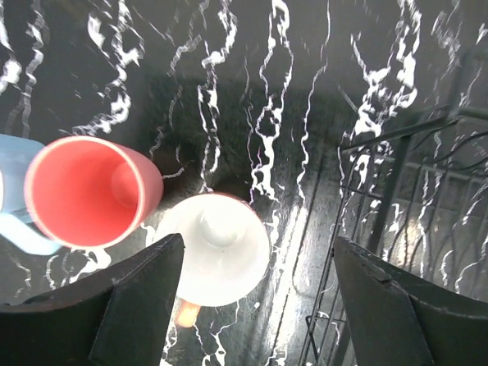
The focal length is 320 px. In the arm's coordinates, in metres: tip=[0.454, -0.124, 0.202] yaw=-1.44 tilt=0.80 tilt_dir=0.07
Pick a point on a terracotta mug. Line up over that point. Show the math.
Terracotta mug: pixel (226, 242)
Going straight down, the gripper lands at: (253, 219)
Error right in the picture: about -0.023 m
Error up in the picture: about -0.035 m
Picture right, in the arm's axes = (cos(yaw), sin(yaw)) = (cos(-1.44), sin(-1.44)) = (0.130, -0.991)
Picture up, in the arm's axes = (-sin(yaw), cos(yaw)) = (0.991, 0.130)
Move = error right * picture right + error up * picture up = -0.023 * (0.130, -0.991) + (-0.035) * (0.991, 0.130) = (-0.038, 0.018) m
Target = tip + move = (0.454, -0.124) + (-0.038, 0.018) = (0.416, -0.106) m
Length of the move = sqrt((-0.038)^2 + 0.018^2) = 0.042 m
Lined up already (within 0.02 m)? 0.042 >= 0.02, so no
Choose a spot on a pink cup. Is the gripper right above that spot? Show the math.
Pink cup: pixel (92, 188)
Going straight down, the gripper lands at: (253, 219)
Error right in the picture: about -0.138 m
Error up in the picture: about 0.018 m
Picture right, in the arm's axes = (cos(yaw), sin(yaw)) = (cos(-1.44), sin(-1.44)) = (0.130, -0.991)
Picture up, in the arm's axes = (-sin(yaw), cos(yaw)) = (0.991, 0.130)
Move = error right * picture right + error up * picture up = -0.138 * (0.130, -0.991) + 0.018 * (0.991, 0.130) = (0.000, 0.139) m
Target = tip + move = (0.454, -0.124) + (0.000, 0.139) = (0.454, 0.015) m
Length of the move = sqrt(0.000^2 + 0.139^2) = 0.139 m
Lined up (within 0.02 m)? 0.139 >= 0.02, so no
